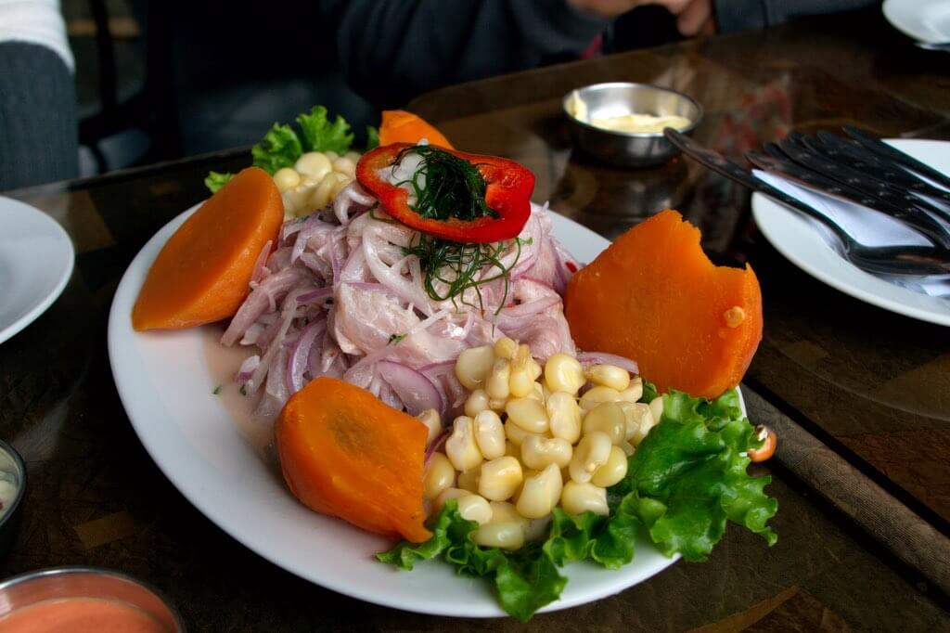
Looking at the metal bowl at 629,105 and the orange sweet potato wedge at 669,308, the camera sits closer to the orange sweet potato wedge.
A straight line from the orange sweet potato wedge at 669,308 to the metal bowl at 629,105 would be 0.311m long.
Relative to the camera, the spot at pixel 913,478 sits at a depth of 0.565m.
Ranking the spot at pixel 277,1 and the red bell pepper ring by depth, the farther comes out as the spot at pixel 277,1.
The curly lettuce at 645,502 appears at a camera distance of 0.492m.
